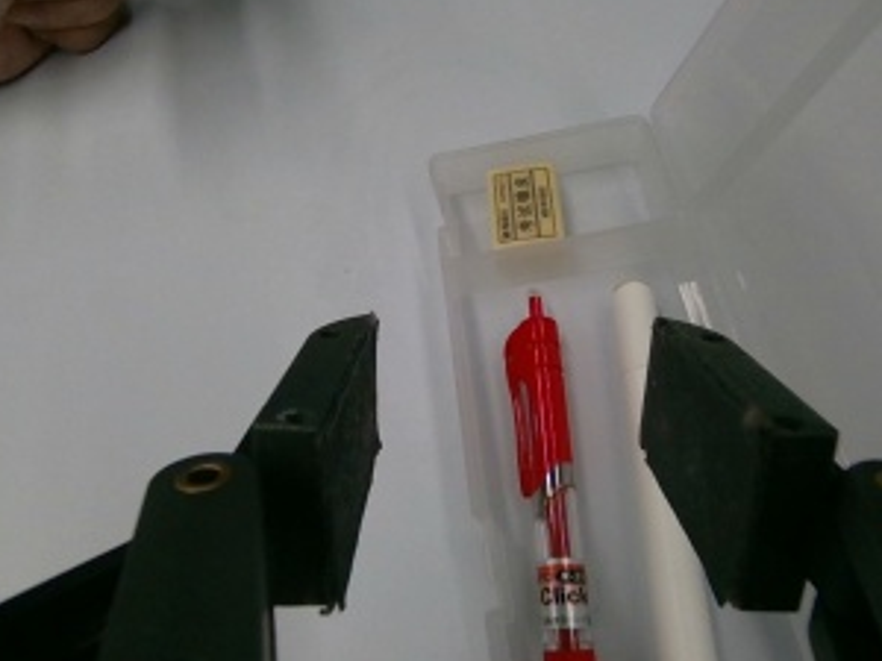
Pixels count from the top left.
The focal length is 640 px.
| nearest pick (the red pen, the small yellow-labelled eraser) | the red pen |
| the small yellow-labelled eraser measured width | 2.1 centimeters |
